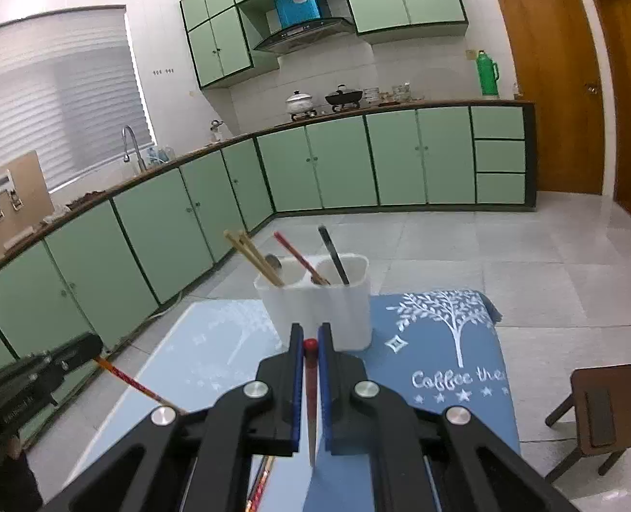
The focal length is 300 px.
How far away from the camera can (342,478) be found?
248mm

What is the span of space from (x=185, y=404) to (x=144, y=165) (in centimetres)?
198.6

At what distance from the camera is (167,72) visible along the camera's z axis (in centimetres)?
200.6

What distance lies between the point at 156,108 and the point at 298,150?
4.218ft

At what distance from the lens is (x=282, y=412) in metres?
0.07

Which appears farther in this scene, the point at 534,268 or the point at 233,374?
the point at 534,268

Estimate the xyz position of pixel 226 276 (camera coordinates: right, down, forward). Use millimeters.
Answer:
(-576, 133, 1846)

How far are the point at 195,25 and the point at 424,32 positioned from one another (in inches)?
80.24

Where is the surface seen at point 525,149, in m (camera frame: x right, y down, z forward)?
(1.405, -0.719, 1.514)

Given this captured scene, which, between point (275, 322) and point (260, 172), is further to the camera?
point (260, 172)

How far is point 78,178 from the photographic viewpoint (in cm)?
146.5

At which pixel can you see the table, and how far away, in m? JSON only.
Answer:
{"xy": [477, 383], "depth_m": 0.307}

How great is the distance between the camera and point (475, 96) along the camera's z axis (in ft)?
6.24

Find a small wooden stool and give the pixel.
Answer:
(598,413)

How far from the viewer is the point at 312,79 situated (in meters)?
2.37

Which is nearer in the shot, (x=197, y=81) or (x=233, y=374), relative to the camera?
(x=233, y=374)

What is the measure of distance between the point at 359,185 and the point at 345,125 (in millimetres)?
465

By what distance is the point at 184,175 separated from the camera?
5.465 ft

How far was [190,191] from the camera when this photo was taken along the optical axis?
172.6 centimetres
